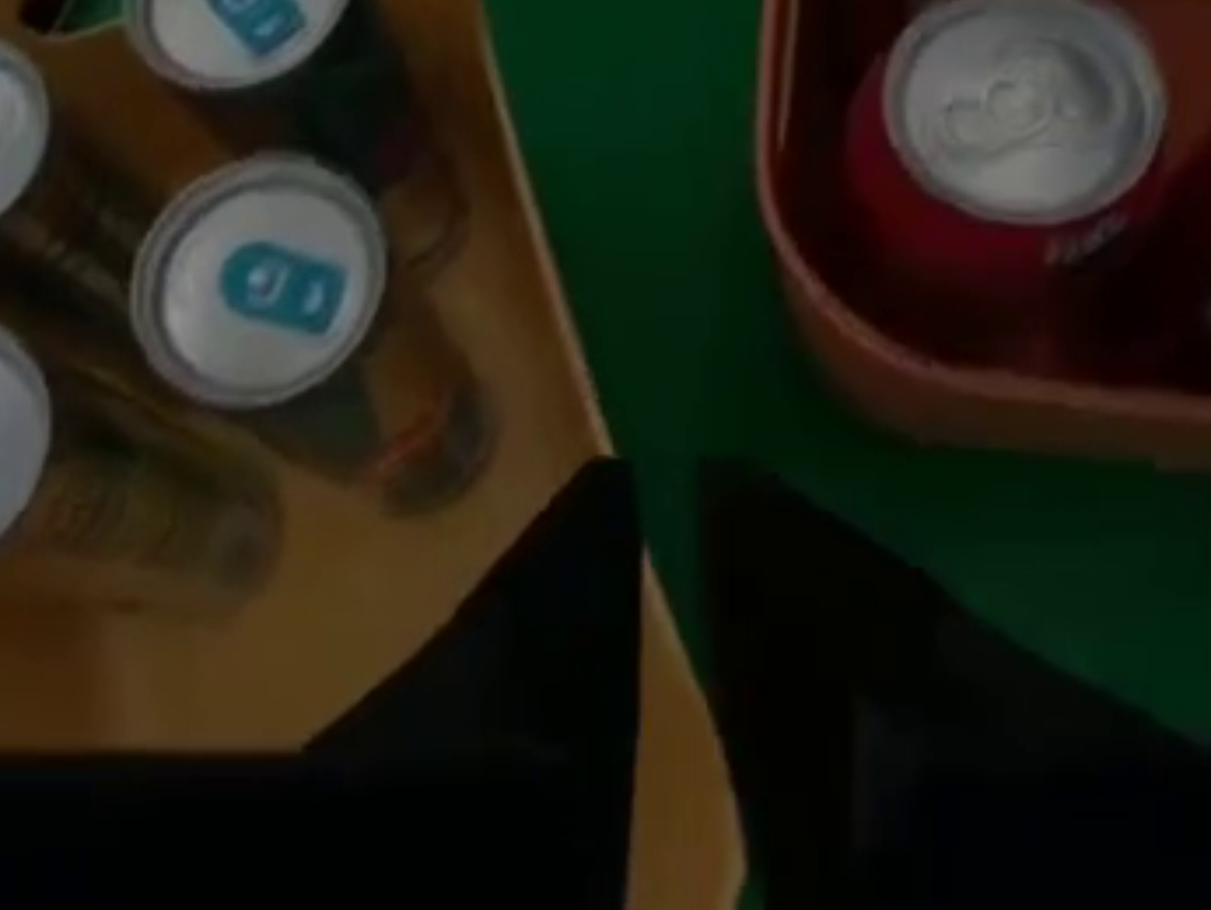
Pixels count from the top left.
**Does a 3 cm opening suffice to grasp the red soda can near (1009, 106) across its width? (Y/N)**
N

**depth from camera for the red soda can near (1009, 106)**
23 cm

